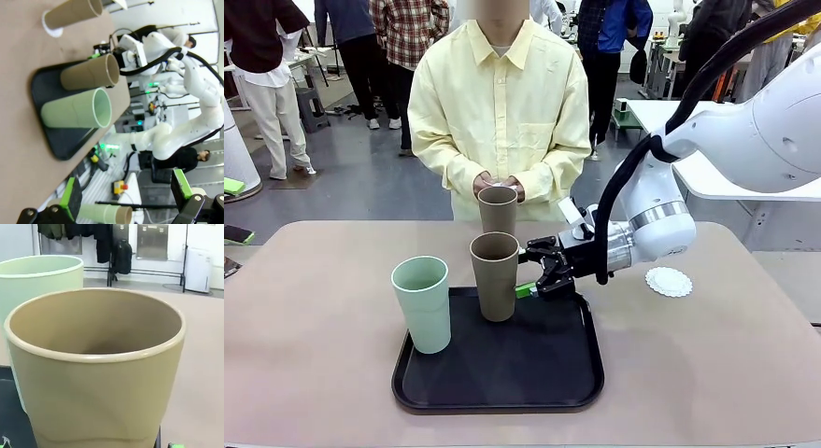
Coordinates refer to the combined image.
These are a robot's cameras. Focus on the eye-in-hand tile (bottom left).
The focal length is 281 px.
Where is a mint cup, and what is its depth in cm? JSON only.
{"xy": [36, 278], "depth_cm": 20.1}
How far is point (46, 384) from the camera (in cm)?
10.7
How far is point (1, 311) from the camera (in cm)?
23.1
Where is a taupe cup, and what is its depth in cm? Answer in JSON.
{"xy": [94, 409], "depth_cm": 10.8}
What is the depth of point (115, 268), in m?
3.541
